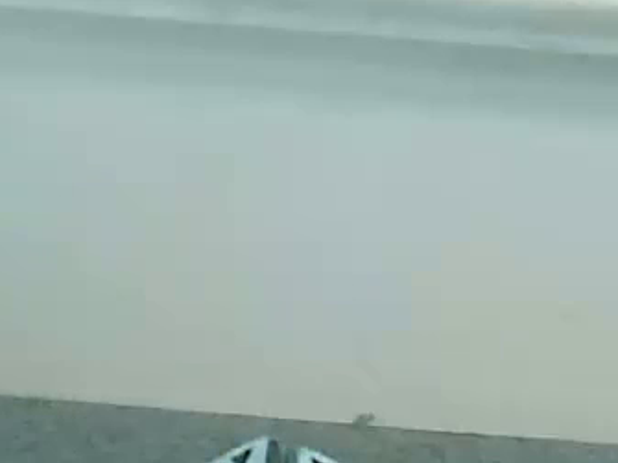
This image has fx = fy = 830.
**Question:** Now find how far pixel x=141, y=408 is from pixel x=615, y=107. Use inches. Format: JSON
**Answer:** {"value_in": 13.0}

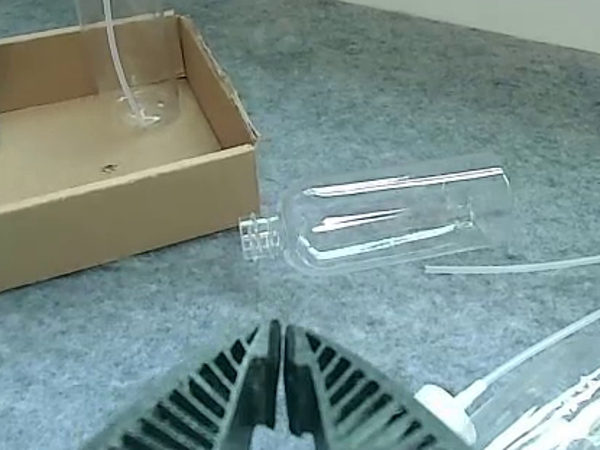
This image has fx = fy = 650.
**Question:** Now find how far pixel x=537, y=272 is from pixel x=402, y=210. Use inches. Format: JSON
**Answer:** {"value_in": 2.6}

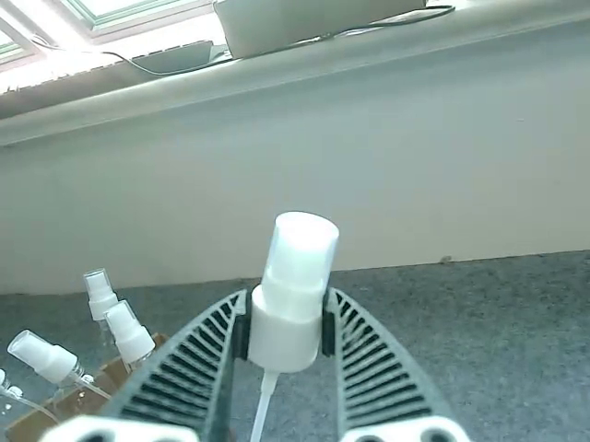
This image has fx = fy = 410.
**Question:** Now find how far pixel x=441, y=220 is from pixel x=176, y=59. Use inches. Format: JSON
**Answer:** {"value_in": 12.6}

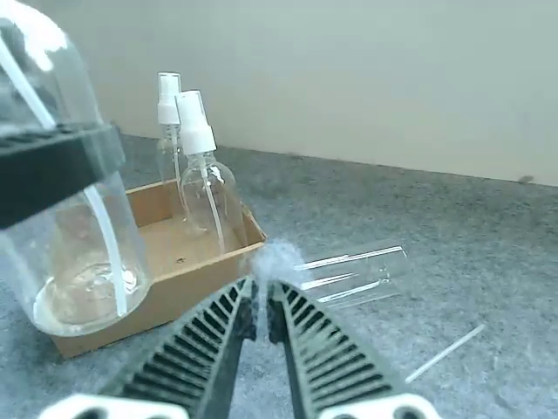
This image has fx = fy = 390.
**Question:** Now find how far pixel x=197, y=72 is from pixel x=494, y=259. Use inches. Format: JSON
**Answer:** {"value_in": 16.5}

